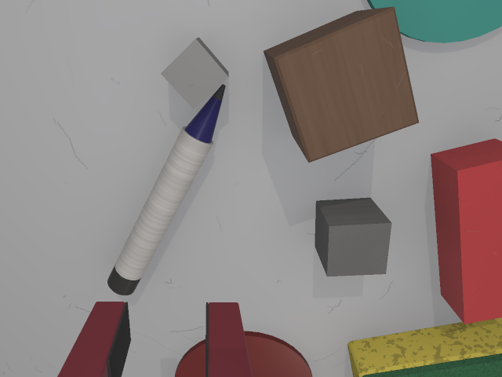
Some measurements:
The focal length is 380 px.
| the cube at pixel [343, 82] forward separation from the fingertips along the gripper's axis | 45 millimetres |
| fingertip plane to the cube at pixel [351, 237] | 62 millimetres |
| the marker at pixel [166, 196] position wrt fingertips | 8 millimetres left, 13 millimetres up, 77 millimetres forward |
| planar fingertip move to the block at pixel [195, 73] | 8 millimetres right, 73 millimetres up |
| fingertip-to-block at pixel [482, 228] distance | 158 millimetres |
